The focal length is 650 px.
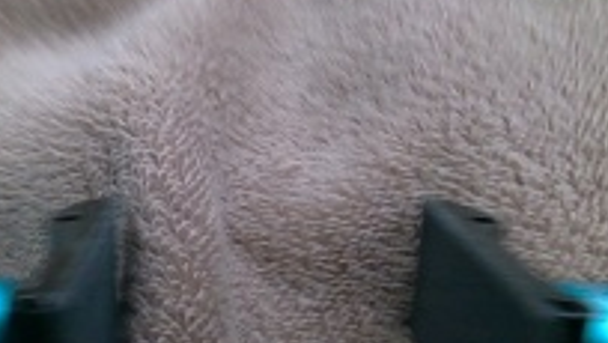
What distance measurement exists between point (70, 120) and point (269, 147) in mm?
35

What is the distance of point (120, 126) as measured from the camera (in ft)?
0.338

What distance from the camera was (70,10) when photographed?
0.132 m

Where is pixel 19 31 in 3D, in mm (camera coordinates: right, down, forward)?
(-58, -29, 127)

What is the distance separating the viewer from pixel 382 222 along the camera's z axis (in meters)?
0.104

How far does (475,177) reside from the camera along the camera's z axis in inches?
4.24

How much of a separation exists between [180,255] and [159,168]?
0.014 meters

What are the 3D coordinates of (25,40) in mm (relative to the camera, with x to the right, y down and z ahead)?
(-57, -27, 126)

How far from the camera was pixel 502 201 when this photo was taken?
0.105 meters

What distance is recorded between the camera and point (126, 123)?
103 mm

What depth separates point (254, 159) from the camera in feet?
0.368

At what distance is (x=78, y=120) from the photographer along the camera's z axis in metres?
0.103

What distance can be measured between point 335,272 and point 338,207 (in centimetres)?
1.1

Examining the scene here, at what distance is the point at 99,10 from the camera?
13.4cm

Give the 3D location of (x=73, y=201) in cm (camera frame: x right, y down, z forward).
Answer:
(-3.6, 0.5, 9.6)
